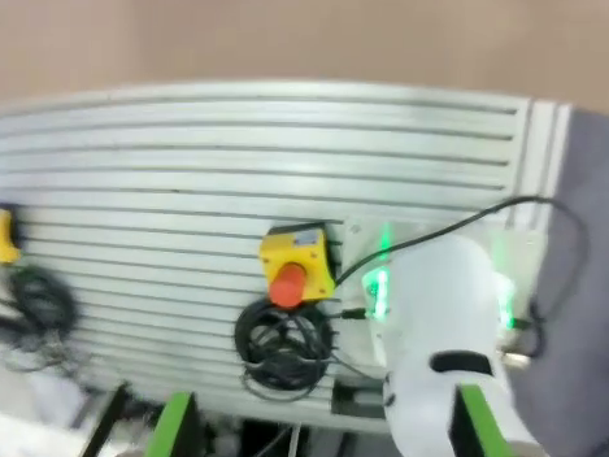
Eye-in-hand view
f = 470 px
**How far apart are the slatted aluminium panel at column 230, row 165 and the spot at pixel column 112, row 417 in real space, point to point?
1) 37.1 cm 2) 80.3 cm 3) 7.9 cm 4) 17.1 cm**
1

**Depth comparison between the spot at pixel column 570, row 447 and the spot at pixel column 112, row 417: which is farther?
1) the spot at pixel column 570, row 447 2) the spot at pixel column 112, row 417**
1

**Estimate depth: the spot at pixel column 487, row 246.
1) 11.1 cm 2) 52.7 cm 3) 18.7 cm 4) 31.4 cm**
2

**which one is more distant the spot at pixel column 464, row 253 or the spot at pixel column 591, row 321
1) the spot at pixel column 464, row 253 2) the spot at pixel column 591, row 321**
2

